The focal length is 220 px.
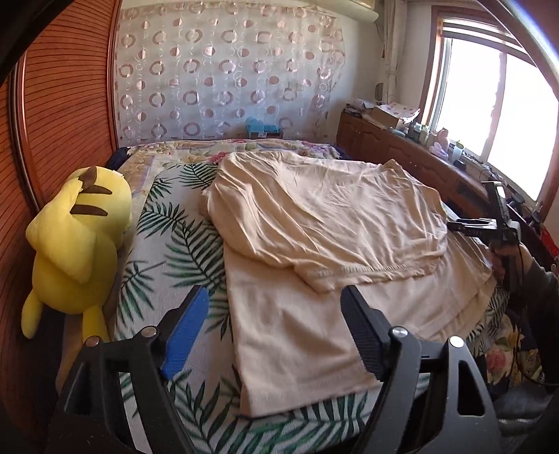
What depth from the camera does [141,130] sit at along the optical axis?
156.2 cm

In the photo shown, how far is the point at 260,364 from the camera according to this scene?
5.49 inches

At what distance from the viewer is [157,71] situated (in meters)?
1.25

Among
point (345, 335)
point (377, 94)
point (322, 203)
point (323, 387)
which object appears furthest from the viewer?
point (377, 94)

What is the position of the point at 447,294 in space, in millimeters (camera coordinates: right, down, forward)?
(232, 79, 213)

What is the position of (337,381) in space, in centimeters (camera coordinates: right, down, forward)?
(4.9, 11.4, 13.5)

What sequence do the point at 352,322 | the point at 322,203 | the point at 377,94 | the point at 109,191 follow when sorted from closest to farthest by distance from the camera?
the point at 352,322
the point at 322,203
the point at 109,191
the point at 377,94

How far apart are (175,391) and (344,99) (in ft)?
8.29

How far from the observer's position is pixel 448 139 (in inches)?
46.16

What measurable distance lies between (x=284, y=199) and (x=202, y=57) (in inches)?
74.80

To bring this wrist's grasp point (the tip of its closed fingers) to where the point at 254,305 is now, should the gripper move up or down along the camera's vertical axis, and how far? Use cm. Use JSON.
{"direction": "down", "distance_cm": 2.6}

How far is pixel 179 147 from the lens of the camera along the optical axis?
112.9 centimetres

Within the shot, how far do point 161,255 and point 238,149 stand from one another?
1110mm

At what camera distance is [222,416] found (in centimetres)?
11.1

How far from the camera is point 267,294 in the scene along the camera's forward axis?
193 millimetres

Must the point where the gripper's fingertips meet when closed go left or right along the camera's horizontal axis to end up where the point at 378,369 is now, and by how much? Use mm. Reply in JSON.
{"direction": "right", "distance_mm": 37}

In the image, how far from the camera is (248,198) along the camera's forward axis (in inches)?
10.85

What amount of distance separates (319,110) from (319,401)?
2331 millimetres

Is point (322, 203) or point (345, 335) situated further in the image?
point (322, 203)

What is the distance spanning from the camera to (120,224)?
43.4cm

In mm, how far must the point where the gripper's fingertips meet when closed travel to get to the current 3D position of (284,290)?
72

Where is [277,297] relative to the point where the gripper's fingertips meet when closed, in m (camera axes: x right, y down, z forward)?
(0.003, 0.022, 0.062)

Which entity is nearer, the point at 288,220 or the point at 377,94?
the point at 288,220

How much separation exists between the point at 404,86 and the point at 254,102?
1.54 metres

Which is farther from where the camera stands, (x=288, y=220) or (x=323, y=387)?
(x=288, y=220)

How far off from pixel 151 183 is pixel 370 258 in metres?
0.83

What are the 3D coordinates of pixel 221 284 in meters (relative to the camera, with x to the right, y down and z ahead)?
(-0.051, 0.048, 0.203)
